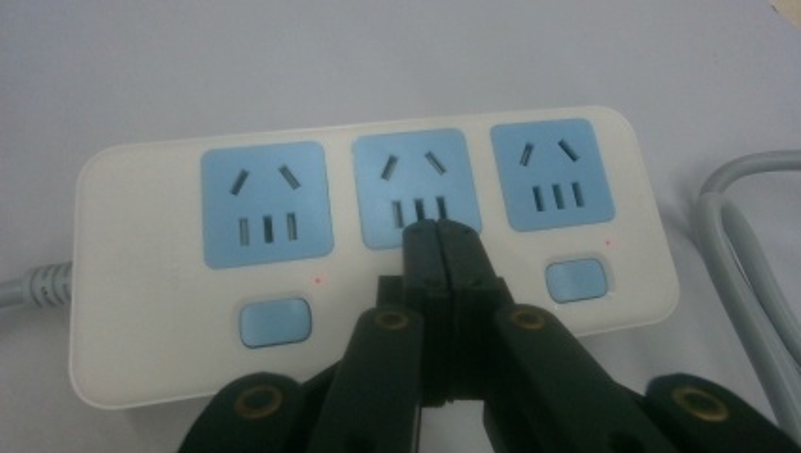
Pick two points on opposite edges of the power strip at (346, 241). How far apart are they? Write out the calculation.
Actual size ≈ 16.3 cm
Edges: (74, 284), (651, 195)
Size in pixels = √((651 − 74)² + (284 − 195)²) = 584 px
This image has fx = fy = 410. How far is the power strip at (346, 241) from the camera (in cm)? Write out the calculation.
Distance = focal length × actual size / size in pixels = 410 × 16.3 / 584 = 11.4 cm
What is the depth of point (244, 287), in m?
0.11
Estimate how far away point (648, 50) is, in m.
0.18
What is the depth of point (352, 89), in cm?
15.7
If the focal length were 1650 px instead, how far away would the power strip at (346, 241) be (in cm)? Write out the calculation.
Distance = focal length × actual size / size in pixels = 1650 × 16.3 / 584 = 46.1 cm
